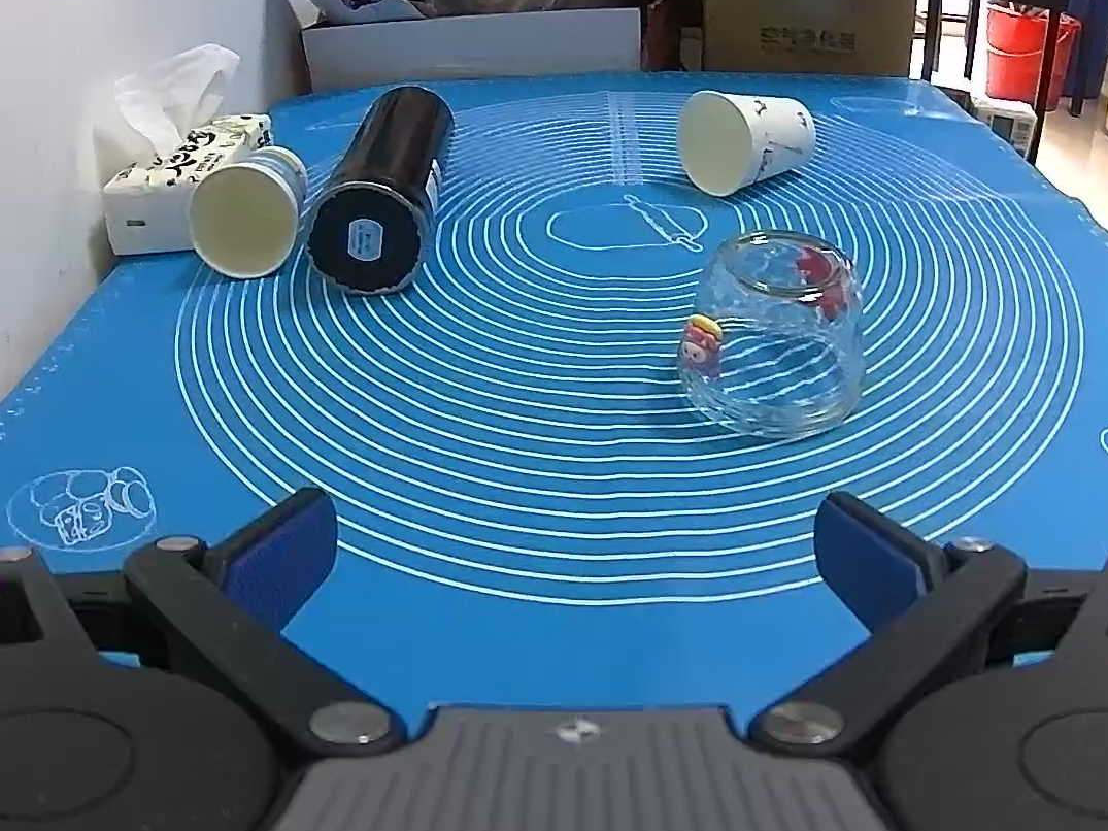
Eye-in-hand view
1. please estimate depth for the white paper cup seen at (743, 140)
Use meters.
It's roughly 0.471 m from the lens.
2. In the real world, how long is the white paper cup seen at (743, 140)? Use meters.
Around 0.095 m long.
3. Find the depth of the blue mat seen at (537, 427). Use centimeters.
32.1 cm, roughly.
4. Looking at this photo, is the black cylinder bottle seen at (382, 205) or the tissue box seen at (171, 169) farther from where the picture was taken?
The tissue box is further away.
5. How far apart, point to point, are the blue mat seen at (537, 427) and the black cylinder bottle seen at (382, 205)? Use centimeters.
They're about 15.1 cm apart.
